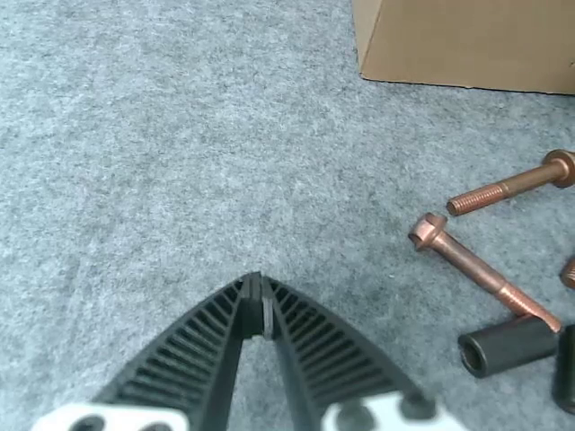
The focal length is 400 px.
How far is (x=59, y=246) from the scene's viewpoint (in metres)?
0.182

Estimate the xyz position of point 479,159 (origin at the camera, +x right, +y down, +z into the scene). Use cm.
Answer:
(10.6, -3.1, 22.4)

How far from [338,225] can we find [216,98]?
10.1 centimetres

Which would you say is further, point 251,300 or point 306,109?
point 306,109

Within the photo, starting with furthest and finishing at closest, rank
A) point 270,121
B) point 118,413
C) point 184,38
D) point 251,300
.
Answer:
point 184,38, point 270,121, point 251,300, point 118,413

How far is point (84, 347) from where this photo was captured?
0.164m

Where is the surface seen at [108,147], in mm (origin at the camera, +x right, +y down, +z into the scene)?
(-91, -35, 207)

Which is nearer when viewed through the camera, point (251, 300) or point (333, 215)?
point (251, 300)

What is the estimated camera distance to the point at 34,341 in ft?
0.535

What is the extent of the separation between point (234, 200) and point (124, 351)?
8.2 cm

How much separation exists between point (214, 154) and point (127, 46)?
0.094 metres

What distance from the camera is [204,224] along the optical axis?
19.2cm

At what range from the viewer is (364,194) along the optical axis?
0.207 meters

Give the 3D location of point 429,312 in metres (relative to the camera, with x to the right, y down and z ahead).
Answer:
(0.064, 0.043, 0.181)

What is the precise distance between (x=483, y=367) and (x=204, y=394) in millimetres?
123

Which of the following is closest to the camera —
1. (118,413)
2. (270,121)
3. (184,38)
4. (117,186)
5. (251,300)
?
(118,413)

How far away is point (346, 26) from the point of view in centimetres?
26.5

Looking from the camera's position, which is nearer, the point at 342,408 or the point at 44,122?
the point at 342,408

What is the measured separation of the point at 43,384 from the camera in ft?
0.512

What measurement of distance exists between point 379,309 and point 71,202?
15.1cm

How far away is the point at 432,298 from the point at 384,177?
2.60 inches

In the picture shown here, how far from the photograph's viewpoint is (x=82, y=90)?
223 millimetres

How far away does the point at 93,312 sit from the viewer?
17.0cm
